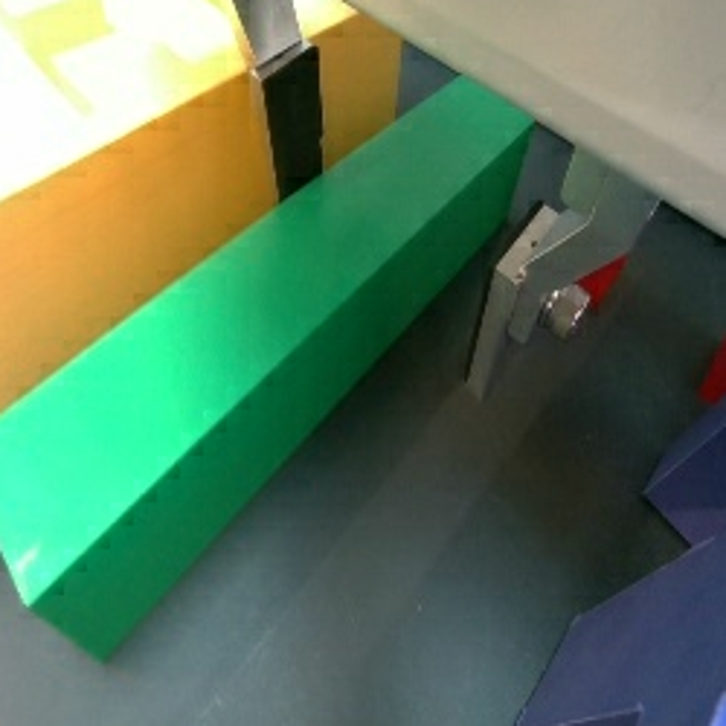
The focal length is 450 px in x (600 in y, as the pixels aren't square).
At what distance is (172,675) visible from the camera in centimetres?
11.3

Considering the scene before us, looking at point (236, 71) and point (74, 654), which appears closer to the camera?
point (74, 654)

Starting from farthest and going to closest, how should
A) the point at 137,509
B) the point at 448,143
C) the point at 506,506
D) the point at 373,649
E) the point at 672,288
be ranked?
the point at 672,288, the point at 448,143, the point at 506,506, the point at 373,649, the point at 137,509

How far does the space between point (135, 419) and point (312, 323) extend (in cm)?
4.7

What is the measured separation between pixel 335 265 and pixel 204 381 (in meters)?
0.046

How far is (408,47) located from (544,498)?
0.230 m

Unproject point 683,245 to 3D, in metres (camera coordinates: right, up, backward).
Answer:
(0.148, 0.041, -0.209)

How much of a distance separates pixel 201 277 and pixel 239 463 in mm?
41

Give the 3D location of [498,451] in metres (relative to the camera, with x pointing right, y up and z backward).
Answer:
(0.045, -0.022, -0.150)

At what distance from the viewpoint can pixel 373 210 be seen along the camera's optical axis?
0.147 m

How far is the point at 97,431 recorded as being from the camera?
0.103m

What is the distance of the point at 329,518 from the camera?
136mm

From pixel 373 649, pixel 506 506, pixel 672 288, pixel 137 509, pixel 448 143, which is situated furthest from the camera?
pixel 672 288

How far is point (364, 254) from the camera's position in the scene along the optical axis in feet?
0.449

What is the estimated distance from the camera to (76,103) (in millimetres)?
144

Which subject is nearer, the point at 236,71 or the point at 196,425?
the point at 196,425

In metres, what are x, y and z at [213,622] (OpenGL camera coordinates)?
(-0.040, -0.052, -0.119)

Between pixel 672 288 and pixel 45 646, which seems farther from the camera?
pixel 672 288

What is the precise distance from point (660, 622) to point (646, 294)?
135mm

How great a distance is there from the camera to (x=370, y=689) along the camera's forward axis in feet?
0.376

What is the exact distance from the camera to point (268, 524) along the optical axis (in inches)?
5.24

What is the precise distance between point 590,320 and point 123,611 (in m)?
0.177

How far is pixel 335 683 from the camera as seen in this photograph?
0.376 feet
